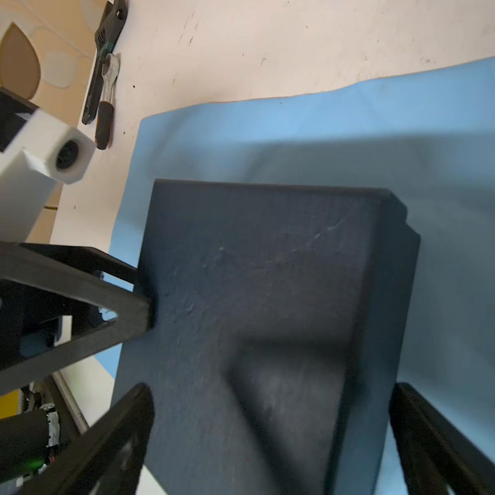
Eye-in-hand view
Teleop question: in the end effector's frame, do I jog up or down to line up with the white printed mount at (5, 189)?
up
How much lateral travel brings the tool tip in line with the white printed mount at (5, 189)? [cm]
left: 14.8 centimeters
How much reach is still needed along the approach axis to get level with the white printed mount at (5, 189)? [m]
about 0.090 meters
